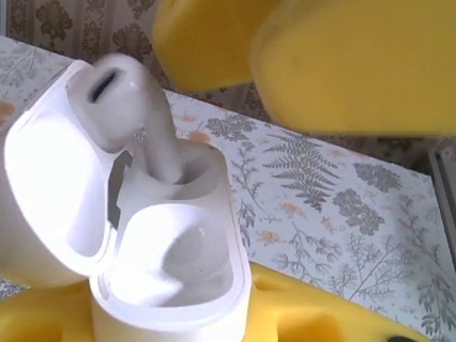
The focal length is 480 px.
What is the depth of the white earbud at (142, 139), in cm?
8.6
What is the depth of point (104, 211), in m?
0.074
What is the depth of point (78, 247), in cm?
6.7
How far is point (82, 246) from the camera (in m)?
0.067
